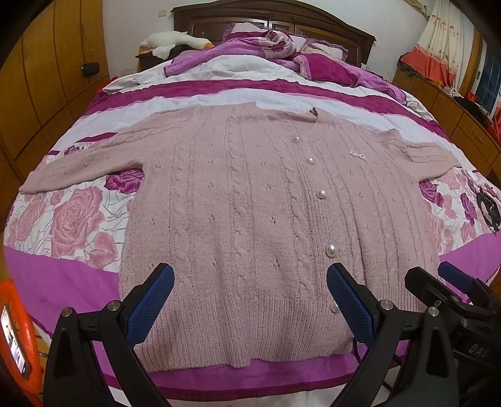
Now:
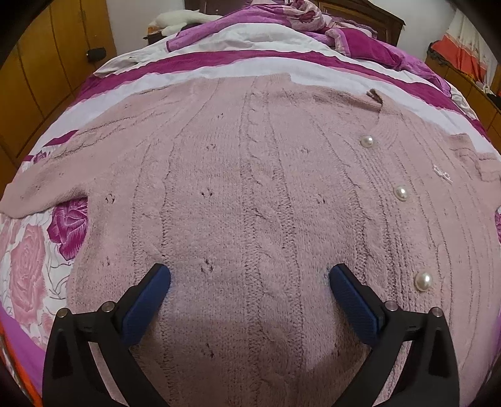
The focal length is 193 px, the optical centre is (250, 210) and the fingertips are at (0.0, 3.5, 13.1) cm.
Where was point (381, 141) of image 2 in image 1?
[305, 138]
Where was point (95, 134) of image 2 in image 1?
[133, 135]
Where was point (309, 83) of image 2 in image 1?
[269, 107]
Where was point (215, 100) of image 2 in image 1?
[209, 120]
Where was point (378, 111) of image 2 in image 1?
[314, 122]
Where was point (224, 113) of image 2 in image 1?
[215, 128]
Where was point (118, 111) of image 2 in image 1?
[148, 123]
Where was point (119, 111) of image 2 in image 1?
[148, 123]
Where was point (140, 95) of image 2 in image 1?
[161, 114]
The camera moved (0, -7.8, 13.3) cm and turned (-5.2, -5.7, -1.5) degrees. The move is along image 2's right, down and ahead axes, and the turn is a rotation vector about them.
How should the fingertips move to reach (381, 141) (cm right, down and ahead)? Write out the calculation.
Same point in image 1: (305, 138)
Lens distortion: too large to triangulate
Depth by eye ≈ 15.6 cm
Right of the camera ≈ 13.4 cm
Down from the camera ≈ -7.1 cm
From the fingertips = (right, down, depth) - fingertips = (13.4, -7.1, 15.6) - (0.0, 3.5, 13.1) = (13.4, -10.6, 2.5) cm
Between the fingers? no
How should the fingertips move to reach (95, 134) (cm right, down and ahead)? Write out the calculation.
Same point in image 1: (133, 135)
Lens distortion: too large to triangulate
Depth by eye ≈ 15.6 cm
Right of the camera ≈ -18.0 cm
Down from the camera ≈ -8.8 cm
From the fingertips = (right, down, depth) - fingertips = (-18.0, -8.8, 15.6) - (0.0, 3.5, 13.1) = (-18.0, -12.3, 2.5) cm
Between the fingers? no
